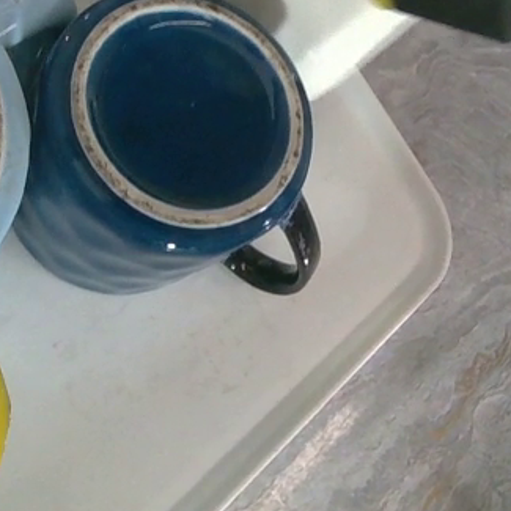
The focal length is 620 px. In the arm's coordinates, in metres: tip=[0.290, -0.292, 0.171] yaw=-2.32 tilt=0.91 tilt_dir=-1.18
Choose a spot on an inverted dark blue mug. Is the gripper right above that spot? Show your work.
Inverted dark blue mug: at (187, 140)
Where the gripper would land: (97, 392)
Offset right in the picture ≈ 0.002 m
Offset up in the picture ≈ 0.068 m
Picture right, in the arm's axes = (cos(yaw), sin(yaw)) = (cos(-2.32), sin(-2.32)) = (-0.681, -0.732)
Picture up, in the arm's axes = (-sin(yaw), cos(yaw)) = (0.732, -0.681)
Move = offset right × picture right + offset up × picture up = 0.002 × (-0.681, -0.732) + 0.068 × (0.732, -0.681) = (0.048, -0.048) m
Target = tip + move = (0.290, -0.292) + (0.048, -0.048) = (0.338, -0.340) m
Distance to move = √(0.048² + (-0.048)²) = 0.068 m
Lined up (within 0.02 m)? 0.068 ≥ 0.02, so no
